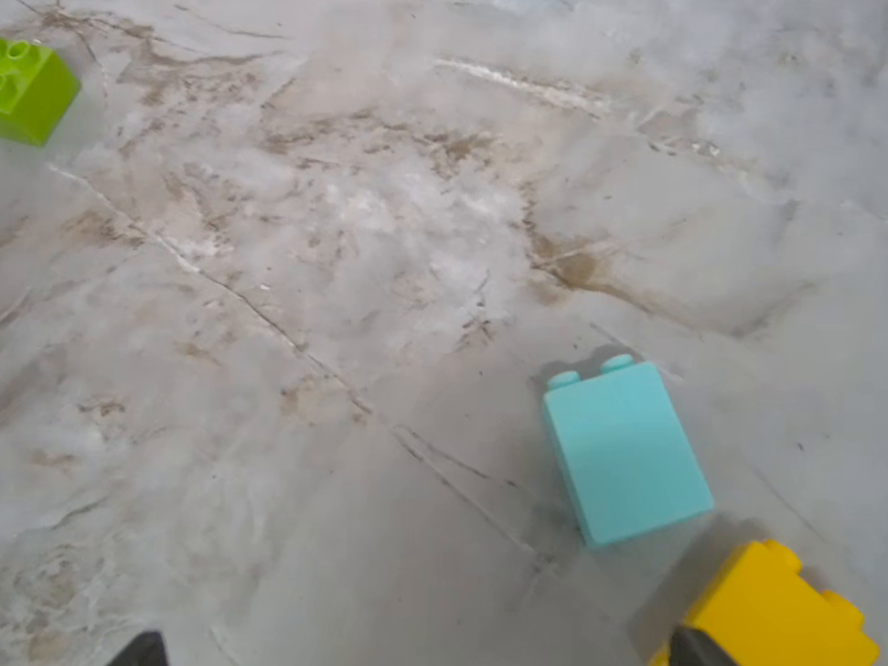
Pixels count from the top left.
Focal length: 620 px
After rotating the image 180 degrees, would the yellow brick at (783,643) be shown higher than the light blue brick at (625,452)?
yes

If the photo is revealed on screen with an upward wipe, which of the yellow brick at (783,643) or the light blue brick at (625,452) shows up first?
the yellow brick

